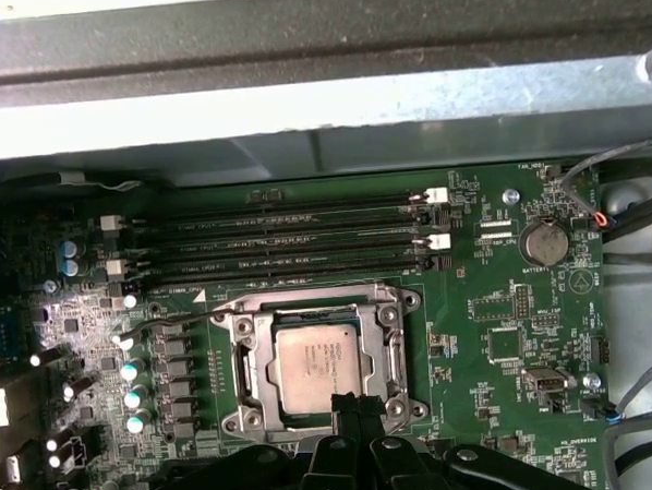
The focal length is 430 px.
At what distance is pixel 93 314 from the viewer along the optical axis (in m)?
0.214

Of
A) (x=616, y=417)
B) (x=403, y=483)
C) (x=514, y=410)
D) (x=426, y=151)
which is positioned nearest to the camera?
(x=403, y=483)

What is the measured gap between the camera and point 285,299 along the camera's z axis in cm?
21.1

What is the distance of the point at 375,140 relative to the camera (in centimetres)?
13.2

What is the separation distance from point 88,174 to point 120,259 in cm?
4.3

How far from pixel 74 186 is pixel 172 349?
0.086m

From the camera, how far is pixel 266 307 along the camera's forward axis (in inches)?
8.31

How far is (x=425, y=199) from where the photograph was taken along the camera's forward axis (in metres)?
0.198

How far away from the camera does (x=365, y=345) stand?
20.5 cm

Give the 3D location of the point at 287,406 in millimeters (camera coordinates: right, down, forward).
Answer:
(-19, 78, 208)

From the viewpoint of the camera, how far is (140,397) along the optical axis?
20.9 cm

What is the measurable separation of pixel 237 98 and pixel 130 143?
0.055ft

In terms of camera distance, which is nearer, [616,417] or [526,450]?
[616,417]

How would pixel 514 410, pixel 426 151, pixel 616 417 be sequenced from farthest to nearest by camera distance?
pixel 514 410
pixel 616 417
pixel 426 151

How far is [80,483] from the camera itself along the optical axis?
0.217 metres

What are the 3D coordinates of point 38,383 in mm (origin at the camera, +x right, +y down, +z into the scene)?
(-141, 68, 210)

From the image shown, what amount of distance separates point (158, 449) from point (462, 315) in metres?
0.167

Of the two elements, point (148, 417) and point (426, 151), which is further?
point (148, 417)

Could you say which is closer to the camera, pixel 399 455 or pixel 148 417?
pixel 399 455

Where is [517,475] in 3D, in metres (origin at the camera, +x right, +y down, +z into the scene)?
(0.043, 0.051, 0.094)

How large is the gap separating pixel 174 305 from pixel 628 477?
9.86 inches

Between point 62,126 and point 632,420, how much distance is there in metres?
0.231

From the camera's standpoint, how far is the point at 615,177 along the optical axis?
22.1 cm
